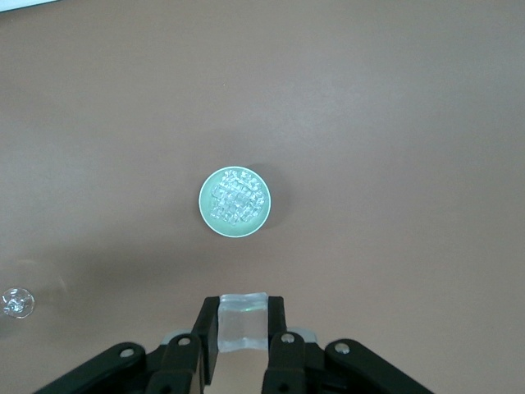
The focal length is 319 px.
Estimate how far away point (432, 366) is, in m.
0.691
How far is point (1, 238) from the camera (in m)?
0.665
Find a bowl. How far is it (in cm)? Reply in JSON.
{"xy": [203, 197], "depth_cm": 60.5}
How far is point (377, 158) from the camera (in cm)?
63.0
